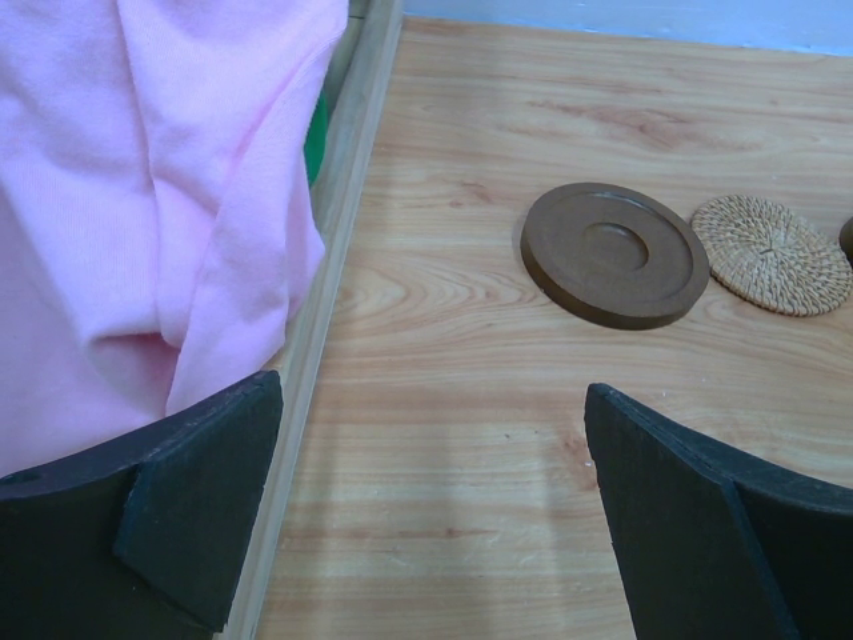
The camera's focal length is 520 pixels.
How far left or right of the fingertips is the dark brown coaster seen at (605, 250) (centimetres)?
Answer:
right by 9.8 cm
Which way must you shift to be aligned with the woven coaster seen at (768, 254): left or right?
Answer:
right
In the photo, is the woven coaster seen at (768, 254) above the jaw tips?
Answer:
yes
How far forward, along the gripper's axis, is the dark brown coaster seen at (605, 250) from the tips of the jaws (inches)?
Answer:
~6.0 in
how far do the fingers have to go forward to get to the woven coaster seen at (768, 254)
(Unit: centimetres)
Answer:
~16.2 cm
